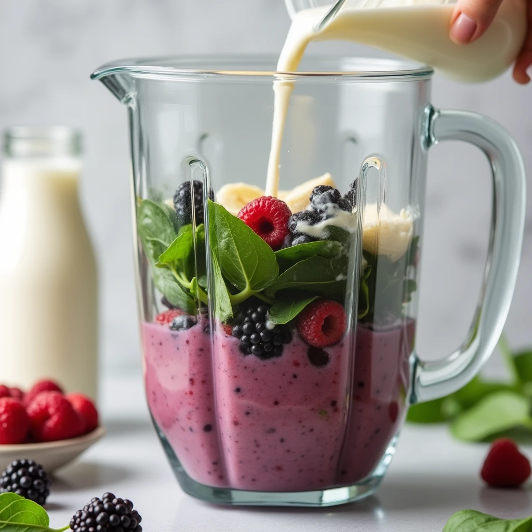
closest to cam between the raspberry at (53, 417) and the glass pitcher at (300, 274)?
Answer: glass pitcher
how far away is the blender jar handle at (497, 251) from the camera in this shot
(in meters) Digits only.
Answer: 0.582
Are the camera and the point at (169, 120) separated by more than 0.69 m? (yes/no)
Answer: No.
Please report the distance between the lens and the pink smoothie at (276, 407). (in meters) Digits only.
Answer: 0.539
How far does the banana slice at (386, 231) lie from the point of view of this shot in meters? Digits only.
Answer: 0.551
